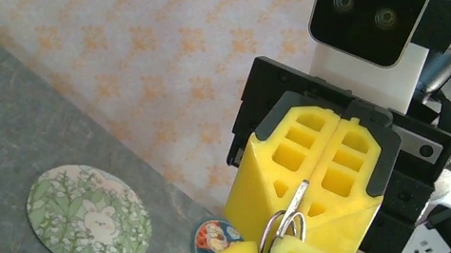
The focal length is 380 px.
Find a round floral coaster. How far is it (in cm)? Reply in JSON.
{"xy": [88, 218], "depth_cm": 52.0}
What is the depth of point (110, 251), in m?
0.508
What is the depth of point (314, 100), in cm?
16.0
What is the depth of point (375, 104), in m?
0.184
